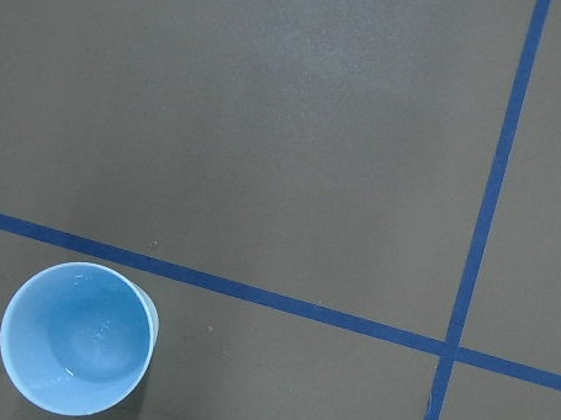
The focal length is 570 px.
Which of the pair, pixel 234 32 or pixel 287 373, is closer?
pixel 287 373

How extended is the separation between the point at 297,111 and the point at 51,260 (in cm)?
19.2

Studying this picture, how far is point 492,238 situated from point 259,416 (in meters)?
0.20

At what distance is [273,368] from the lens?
1.226ft

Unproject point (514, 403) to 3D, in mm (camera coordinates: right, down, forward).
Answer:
(160, 132, 382)

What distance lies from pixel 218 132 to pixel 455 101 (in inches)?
6.57

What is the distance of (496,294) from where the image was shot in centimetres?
39.0

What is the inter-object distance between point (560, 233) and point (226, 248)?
23.3 cm

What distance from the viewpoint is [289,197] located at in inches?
15.26

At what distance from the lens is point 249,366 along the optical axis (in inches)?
14.68

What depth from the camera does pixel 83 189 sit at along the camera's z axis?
0.38m

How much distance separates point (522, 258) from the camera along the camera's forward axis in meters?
0.39

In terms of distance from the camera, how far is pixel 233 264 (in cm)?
38.0

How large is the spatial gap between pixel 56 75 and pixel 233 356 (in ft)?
0.73

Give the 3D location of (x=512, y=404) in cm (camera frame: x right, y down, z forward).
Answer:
(15.8, 13.3, 38.2)

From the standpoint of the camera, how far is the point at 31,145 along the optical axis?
1.244ft

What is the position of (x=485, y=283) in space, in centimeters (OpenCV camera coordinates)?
(14.1, 5.1, 39.1)

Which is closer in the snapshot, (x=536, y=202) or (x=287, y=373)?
(x=287, y=373)

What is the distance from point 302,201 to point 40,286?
0.571 ft

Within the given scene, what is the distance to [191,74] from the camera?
1.287ft
